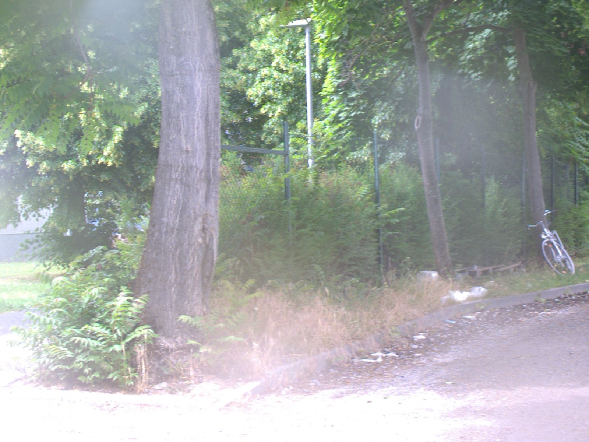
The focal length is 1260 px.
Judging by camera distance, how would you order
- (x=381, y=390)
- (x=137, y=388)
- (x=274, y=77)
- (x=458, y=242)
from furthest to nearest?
(x=274, y=77)
(x=458, y=242)
(x=381, y=390)
(x=137, y=388)

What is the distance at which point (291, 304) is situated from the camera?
10327mm

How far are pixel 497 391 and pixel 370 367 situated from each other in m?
1.60

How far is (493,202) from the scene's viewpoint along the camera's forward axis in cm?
2058

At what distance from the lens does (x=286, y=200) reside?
1268cm

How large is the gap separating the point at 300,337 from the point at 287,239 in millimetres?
2274

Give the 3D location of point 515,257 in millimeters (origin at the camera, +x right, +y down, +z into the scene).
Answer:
(3745, 607, 21387)

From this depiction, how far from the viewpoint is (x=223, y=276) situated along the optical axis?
10.1 meters

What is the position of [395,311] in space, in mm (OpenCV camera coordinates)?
(1023, 917, 12849)

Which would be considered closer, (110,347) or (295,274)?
(110,347)

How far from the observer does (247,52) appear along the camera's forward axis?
3275 cm

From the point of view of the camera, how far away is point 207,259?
962cm

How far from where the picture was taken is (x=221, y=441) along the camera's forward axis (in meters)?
7.99

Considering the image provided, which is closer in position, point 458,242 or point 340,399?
point 340,399

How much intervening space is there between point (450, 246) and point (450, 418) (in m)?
7.19

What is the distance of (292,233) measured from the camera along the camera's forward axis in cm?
1255

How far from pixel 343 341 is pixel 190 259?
74.9 inches

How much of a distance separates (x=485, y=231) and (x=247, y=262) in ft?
26.4

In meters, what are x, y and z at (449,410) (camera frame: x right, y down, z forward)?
(1.07, 1.29, 8.69)

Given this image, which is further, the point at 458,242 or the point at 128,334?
the point at 458,242

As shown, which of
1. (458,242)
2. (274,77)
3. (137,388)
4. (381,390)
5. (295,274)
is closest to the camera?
(137,388)

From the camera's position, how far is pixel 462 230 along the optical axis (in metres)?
18.0

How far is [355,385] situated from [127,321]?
1.84m
